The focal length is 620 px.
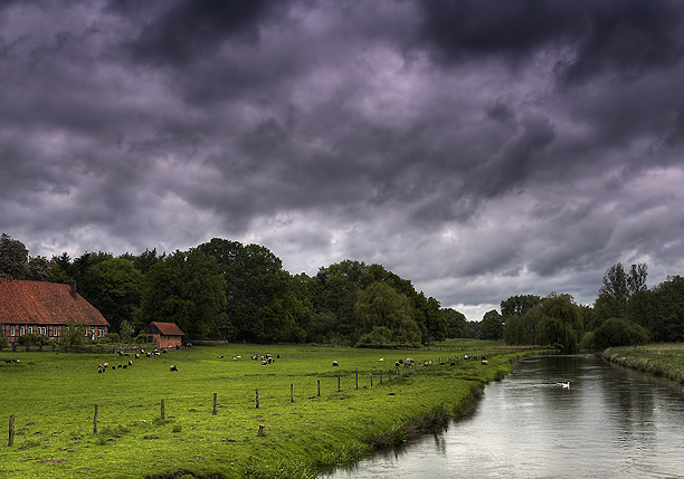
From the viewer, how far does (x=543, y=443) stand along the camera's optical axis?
102ft

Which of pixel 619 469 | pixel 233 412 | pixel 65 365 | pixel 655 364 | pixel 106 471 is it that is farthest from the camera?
pixel 655 364

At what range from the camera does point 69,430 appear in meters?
25.8

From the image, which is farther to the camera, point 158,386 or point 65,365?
point 65,365

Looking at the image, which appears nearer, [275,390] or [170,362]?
[275,390]

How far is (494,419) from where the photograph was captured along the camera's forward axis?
39598 mm

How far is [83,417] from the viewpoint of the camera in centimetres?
2983

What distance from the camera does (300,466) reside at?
23.7m

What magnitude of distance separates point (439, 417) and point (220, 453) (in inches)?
722

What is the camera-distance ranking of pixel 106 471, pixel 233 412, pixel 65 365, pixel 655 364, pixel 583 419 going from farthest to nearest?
pixel 655 364
pixel 65 365
pixel 583 419
pixel 233 412
pixel 106 471

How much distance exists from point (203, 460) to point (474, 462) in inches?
460

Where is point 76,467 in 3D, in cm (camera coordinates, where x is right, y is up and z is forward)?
(-844, -725, 1951)

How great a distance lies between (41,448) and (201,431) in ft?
21.8

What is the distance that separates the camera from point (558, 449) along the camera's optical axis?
29.8m

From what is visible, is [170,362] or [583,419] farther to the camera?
[170,362]

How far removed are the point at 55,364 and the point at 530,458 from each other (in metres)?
48.3

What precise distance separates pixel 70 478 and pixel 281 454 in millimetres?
8588

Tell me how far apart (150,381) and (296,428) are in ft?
86.2

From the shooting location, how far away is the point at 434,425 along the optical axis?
3654 cm

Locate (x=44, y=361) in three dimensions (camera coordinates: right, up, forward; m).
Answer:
(-29.54, -12.10, 61.05)

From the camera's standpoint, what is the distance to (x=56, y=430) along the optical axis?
25834 mm

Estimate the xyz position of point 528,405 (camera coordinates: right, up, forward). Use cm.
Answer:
(1380, -1237, 4589)

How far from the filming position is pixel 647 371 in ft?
246
